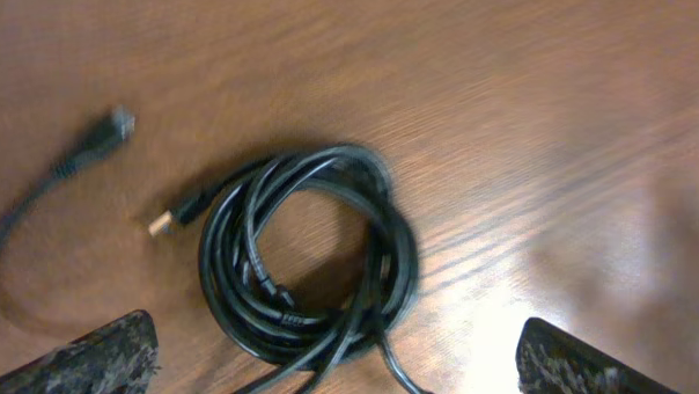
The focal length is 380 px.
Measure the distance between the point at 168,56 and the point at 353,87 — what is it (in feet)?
0.35

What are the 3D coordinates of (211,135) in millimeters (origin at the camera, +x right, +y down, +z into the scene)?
(-78, -35, 211)

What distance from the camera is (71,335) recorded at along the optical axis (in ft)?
0.61

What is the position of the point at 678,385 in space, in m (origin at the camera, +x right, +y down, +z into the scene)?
(0.240, 0.137, 0.273)

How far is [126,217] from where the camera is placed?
0.20 m

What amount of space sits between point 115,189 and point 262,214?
0.08 metres

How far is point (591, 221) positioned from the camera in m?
0.27

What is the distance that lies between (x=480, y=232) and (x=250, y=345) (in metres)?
0.16

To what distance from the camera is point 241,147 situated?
8.45 inches

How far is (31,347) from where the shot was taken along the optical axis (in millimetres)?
182

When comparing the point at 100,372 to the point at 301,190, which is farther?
the point at 301,190

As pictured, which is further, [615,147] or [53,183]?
[615,147]

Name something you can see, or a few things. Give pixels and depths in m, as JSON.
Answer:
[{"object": "dark plug", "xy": [118, 122], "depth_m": 0.197}, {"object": "coil", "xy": [396, 260], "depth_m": 0.208}, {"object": "silver-tipped plug", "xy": [164, 219], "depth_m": 0.200}]

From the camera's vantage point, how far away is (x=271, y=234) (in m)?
0.21

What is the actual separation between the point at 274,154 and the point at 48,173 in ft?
0.38

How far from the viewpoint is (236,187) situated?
19.3 centimetres

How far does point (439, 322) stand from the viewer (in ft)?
0.76

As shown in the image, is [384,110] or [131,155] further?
[384,110]
